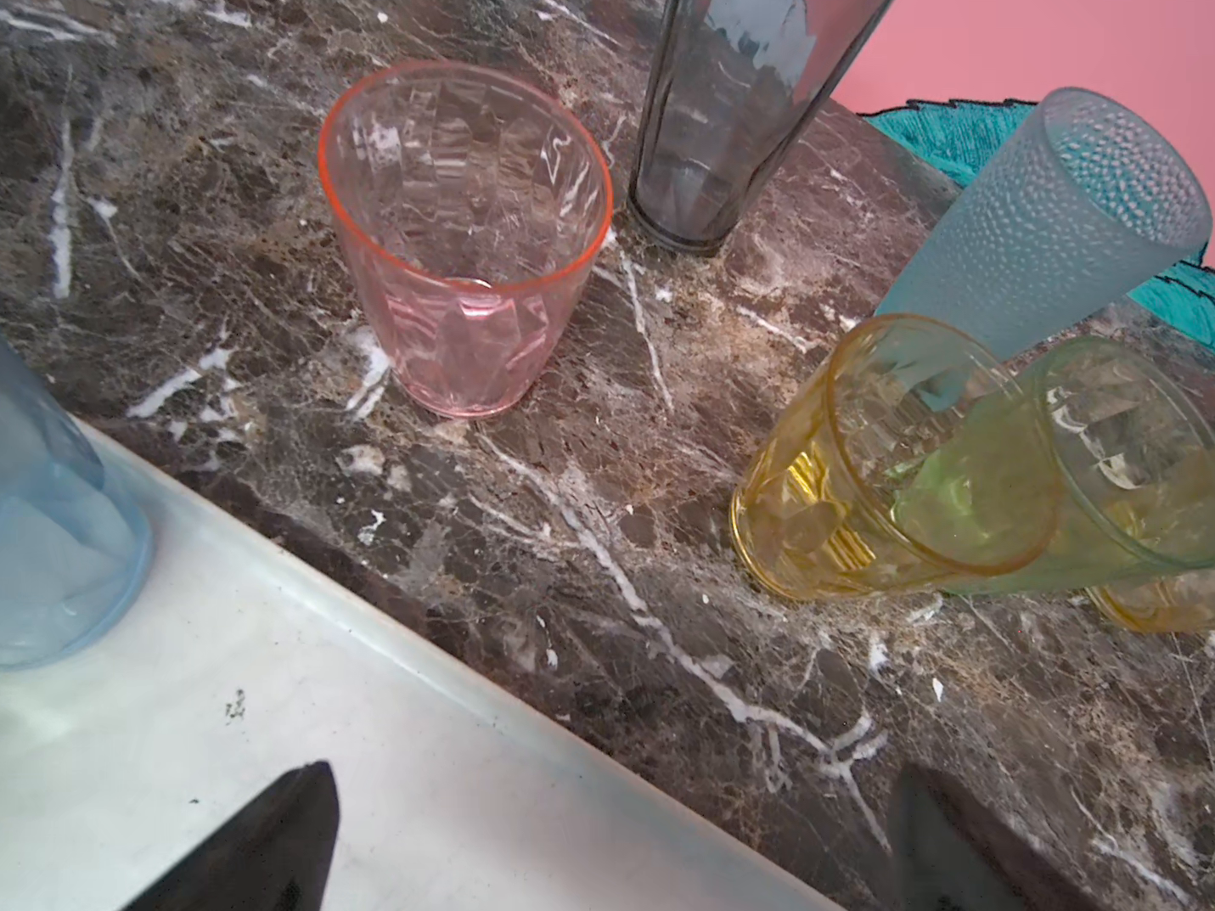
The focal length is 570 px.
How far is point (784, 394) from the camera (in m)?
0.288
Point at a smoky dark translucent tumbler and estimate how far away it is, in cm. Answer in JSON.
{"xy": [771, 12], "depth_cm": 20.8}
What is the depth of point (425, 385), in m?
0.211
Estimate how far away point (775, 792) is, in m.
0.214
